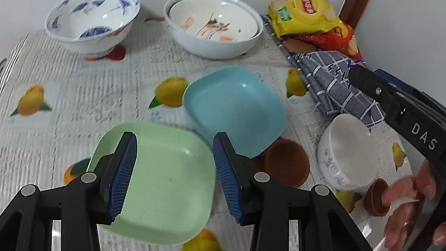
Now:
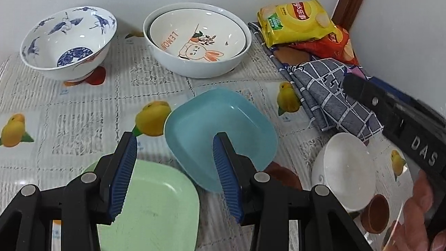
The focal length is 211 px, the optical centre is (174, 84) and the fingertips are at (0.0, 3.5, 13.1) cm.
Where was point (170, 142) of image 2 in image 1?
[187, 114]
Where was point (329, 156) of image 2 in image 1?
[333, 137]
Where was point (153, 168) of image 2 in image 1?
[172, 135]
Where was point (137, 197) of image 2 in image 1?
[154, 164]
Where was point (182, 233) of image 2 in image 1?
[197, 199]
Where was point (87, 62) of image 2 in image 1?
[111, 36]
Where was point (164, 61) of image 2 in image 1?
[182, 41]
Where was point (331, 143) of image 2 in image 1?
[335, 124]
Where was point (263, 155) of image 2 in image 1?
[273, 130]
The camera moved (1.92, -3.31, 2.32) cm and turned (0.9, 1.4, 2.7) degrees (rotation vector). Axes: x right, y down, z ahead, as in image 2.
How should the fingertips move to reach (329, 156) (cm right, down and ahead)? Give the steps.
Same point in image 1: (333, 137)
Lens distortion: too large to triangulate
Depth by eye ≈ 22.4 cm
Right of the camera ≈ 21.7 cm
Down from the camera ≈ 10.1 cm
Offset = (right, down, depth) − fingertips = (21.7, 10.1, 22.4) − (0.0, 3.5, 13.1) = (21.7, 6.6, 9.3) cm
Between the fingers? no
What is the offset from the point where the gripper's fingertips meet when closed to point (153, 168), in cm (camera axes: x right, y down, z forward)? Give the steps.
Same point in image 1: (172, 135)
Lens distortion: too large to triangulate
Depth by eye ≈ 23.0 cm
Right of the camera ≈ -2.4 cm
Down from the camera ≈ 9.7 cm
Offset = (right, down, depth) − fingertips = (-2.4, 9.7, 23.0) − (0.0, 3.5, 13.1) = (-2.4, 6.2, 9.9) cm
Between the fingers? no
